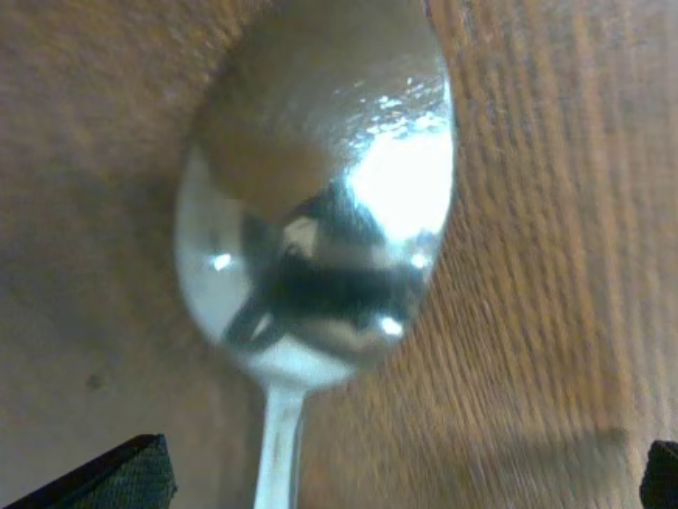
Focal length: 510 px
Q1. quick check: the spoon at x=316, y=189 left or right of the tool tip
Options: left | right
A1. left

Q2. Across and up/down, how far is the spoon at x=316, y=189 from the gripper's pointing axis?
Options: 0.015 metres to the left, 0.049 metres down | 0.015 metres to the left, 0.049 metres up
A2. 0.015 metres to the left, 0.049 metres up

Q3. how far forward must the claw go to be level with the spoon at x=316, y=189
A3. 0.013 metres

